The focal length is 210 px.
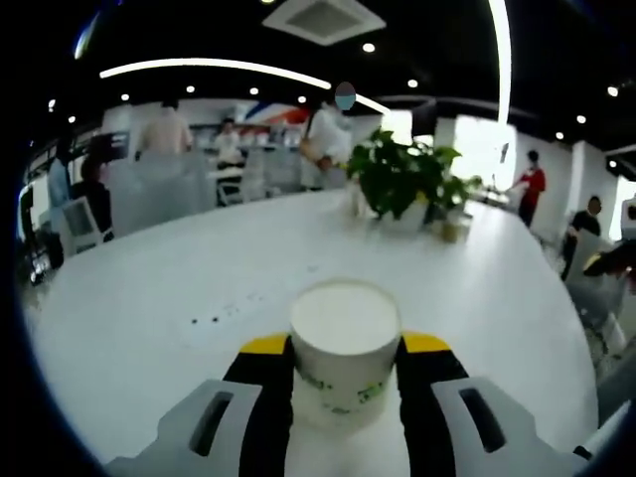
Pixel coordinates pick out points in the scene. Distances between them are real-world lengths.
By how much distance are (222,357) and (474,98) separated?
5.203m

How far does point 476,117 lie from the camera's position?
354.2cm

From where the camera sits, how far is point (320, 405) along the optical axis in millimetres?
88

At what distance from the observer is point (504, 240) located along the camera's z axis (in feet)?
2.145

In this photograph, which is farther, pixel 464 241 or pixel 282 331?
pixel 464 241

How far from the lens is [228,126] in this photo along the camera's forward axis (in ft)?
10.121

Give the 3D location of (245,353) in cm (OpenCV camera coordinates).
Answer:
(-4.4, 5.0, 8.2)

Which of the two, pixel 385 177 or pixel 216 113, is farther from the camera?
pixel 216 113

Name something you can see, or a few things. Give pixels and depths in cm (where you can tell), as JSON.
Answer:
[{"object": "potted green plant", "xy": [400, 177], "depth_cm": 51.1}, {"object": "white table", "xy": [149, 298]}, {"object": "white paper cup", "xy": [344, 337], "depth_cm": 8.1}]

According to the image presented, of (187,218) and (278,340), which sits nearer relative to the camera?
(278,340)

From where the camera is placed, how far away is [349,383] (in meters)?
0.078

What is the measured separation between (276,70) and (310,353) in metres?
4.005

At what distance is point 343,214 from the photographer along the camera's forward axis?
76.9 cm

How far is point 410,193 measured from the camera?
1.762 ft

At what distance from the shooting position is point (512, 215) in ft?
4.187

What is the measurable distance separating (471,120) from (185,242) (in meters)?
5.564

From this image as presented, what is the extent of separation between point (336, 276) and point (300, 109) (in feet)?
19.232

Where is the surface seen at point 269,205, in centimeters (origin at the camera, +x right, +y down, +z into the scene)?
(-29.5, -16.5, 84.0)
